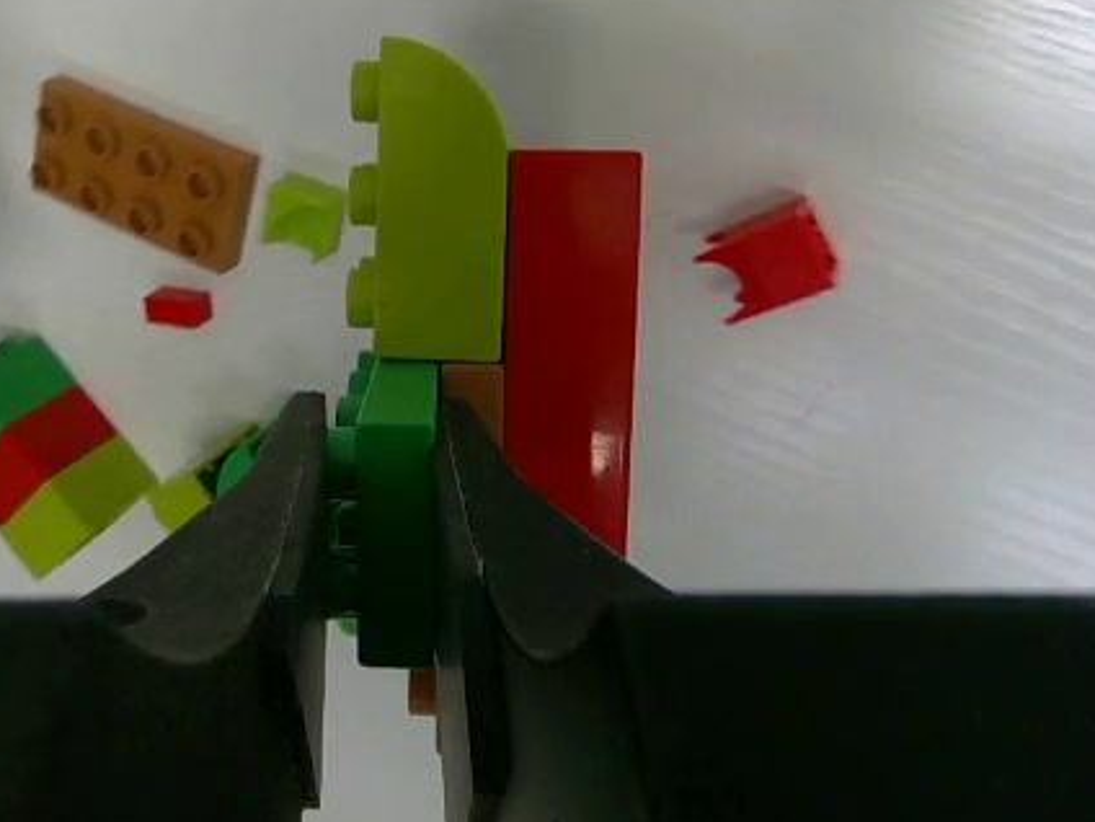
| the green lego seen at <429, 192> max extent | 2 inches |
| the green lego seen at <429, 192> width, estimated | 1 inch |
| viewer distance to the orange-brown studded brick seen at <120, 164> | 10 inches |
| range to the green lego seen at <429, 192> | 6 inches |
